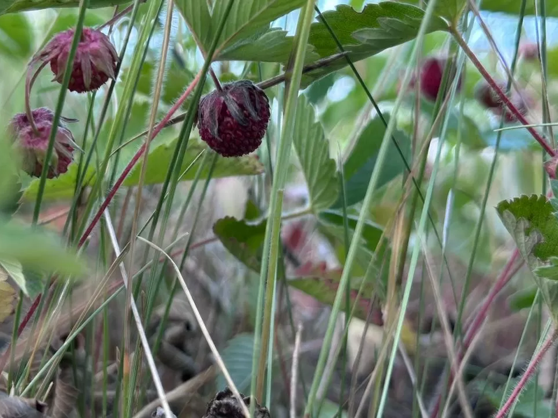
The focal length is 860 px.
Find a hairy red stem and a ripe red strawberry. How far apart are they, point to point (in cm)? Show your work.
Hairy red stem: at (135, 161), depth: about 15.9 cm
Ripe red strawberry: at (85, 58), depth: about 14.9 cm
Offset across the image: about 1.9 cm
Depth offset = 15.9 - 14.9 = 1.0 cm
Total distance = sqrt(offset across the image^2 + depth offset^2) = sqrt(1.9^2 + 1.0^2) = 2.1 cm
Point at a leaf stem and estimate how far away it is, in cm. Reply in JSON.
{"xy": [499, 90], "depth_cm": 15.5}
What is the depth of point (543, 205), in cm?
14.4
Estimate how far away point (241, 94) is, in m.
0.150
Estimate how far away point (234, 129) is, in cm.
14.8
